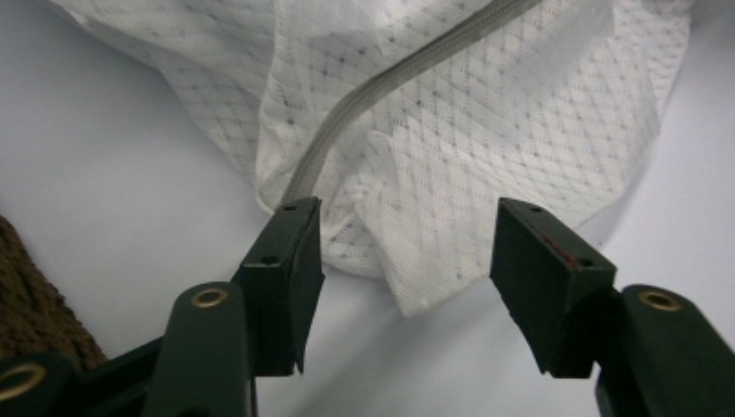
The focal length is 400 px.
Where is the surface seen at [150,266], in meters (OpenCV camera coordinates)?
(-0.074, 0.020, 0.136)

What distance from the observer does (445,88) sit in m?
0.153

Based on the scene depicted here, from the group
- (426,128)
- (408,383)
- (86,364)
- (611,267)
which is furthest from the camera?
(426,128)

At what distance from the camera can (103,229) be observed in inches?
5.51

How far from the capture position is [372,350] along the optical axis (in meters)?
0.131

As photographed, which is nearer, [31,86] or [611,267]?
[611,267]

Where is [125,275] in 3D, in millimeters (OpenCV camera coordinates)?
(-82, 23, 134)

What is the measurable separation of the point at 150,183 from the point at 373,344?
101 mm

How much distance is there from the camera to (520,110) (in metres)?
0.166

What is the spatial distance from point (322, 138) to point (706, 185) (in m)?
0.170

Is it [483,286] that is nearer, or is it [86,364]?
[86,364]

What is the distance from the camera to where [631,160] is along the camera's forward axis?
0.548 ft

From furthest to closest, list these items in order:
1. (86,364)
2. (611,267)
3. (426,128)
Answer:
(426,128)
(86,364)
(611,267)

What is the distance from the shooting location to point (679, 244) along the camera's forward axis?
0.158 meters

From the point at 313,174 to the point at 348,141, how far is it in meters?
0.016

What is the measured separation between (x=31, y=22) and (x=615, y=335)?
24.6 centimetres

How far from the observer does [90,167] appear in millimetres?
150

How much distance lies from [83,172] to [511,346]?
168mm

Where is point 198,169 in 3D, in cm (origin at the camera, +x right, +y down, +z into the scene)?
(-6.5, -1.5, 15.4)

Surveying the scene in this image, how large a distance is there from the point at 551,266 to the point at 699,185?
0.487ft

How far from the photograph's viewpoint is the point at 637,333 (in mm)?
60

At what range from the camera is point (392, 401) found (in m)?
0.125

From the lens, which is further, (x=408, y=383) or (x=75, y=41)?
(x=75, y=41)
